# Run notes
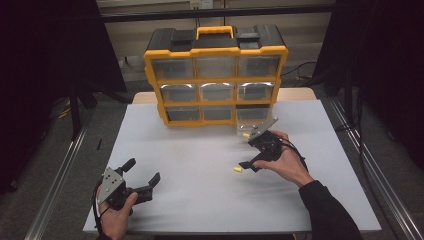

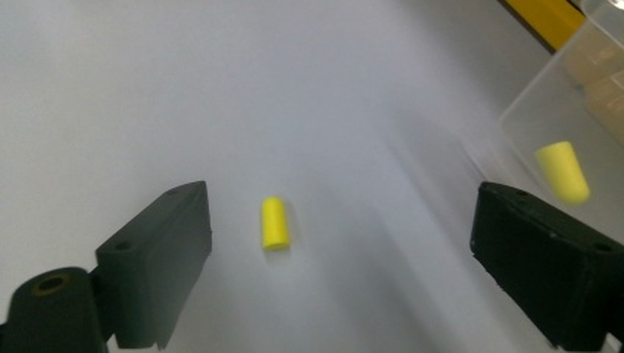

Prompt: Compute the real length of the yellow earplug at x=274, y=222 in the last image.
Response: 0.9 inches.

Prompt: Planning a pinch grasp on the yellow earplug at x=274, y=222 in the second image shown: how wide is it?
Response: 0.4 inches.

